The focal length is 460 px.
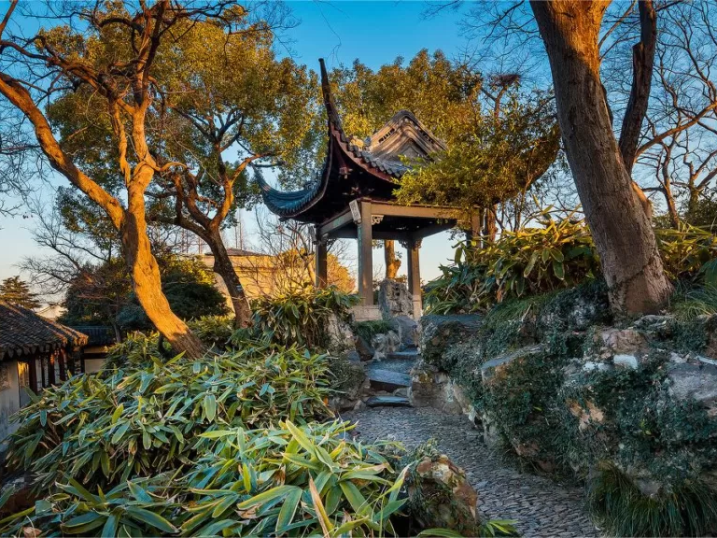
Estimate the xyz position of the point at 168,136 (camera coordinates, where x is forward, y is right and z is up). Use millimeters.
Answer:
(9483, -4040, 2803)

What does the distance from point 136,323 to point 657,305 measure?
1194 centimetres

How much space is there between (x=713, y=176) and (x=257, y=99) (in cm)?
899

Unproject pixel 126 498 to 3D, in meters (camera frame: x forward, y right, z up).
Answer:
(2.30, -1.21, -1.19)

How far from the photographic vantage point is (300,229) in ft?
43.7

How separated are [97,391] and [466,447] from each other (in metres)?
3.81

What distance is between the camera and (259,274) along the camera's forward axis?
13371mm

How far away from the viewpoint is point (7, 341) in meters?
6.64

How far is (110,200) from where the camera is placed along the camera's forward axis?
6183mm

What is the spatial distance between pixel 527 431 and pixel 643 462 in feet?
2.92

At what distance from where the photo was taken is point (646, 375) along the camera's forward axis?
2.63 metres

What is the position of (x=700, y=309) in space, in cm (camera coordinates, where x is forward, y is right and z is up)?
(278, 193, -23)

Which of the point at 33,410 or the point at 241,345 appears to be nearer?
the point at 33,410

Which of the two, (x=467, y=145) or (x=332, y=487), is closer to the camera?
(x=332, y=487)

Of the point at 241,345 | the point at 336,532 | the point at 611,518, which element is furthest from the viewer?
the point at 241,345

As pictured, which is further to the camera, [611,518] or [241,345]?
[241,345]

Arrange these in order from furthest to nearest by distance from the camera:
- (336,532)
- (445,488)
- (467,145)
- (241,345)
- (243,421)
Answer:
(241,345)
(467,145)
(243,421)
(445,488)
(336,532)

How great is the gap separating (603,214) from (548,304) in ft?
3.06

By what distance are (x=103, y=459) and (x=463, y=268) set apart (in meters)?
3.98

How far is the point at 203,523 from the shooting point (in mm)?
2067

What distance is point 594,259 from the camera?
384 centimetres

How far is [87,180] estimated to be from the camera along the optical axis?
603 cm

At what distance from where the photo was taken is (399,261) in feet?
57.8
